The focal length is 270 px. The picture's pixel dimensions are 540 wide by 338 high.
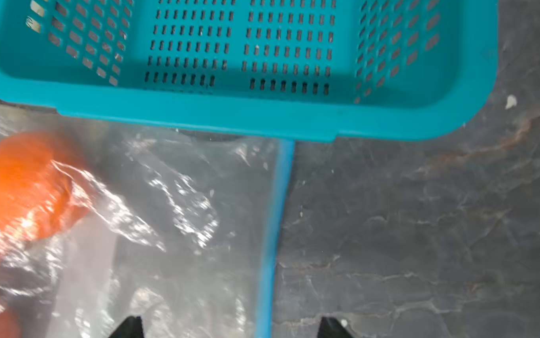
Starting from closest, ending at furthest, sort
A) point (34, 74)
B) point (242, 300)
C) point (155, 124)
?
point (155, 124), point (34, 74), point (242, 300)

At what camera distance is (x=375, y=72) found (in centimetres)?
19.9

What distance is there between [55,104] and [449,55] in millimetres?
196

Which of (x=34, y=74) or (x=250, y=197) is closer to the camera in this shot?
(x=34, y=74)

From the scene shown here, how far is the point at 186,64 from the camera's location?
0.239m

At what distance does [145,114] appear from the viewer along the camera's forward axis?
124mm

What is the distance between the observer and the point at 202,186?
0.220 m

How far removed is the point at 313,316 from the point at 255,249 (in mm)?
63

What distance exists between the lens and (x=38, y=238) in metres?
0.179

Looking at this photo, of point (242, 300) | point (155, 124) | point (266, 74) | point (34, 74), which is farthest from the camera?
point (266, 74)

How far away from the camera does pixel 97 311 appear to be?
0.200 meters

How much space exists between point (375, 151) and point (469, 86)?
0.102 meters

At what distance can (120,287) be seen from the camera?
204 mm

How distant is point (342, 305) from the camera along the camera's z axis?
208mm

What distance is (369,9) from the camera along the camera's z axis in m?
0.221

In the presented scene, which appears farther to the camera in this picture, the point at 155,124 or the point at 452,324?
the point at 452,324

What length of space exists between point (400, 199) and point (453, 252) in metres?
0.051

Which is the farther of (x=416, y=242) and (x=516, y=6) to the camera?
(x=516, y=6)

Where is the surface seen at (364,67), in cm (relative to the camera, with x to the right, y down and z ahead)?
(6.9, -7.1, 21.4)

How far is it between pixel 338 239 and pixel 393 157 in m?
0.076

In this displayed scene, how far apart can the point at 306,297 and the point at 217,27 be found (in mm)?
228

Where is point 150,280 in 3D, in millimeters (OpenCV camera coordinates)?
(-99, 86, 205)

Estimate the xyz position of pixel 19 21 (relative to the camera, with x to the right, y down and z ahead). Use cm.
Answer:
(-15.0, -8.2, 14.3)
